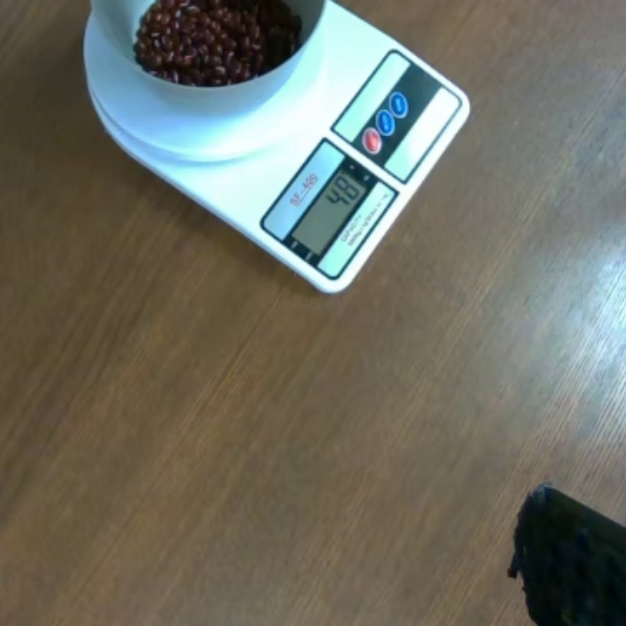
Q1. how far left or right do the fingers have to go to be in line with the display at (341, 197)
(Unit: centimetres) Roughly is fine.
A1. Right 5cm.

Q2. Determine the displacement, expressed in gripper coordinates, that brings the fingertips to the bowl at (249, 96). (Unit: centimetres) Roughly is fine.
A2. Left 1cm, up 5cm, forward 23cm.

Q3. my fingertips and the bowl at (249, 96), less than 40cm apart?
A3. Yep.

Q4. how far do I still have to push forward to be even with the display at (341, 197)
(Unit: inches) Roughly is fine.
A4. 10in.

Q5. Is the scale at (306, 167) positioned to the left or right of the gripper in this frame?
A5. Right.

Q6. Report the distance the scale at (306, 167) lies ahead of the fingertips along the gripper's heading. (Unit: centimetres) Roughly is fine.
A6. 26cm.

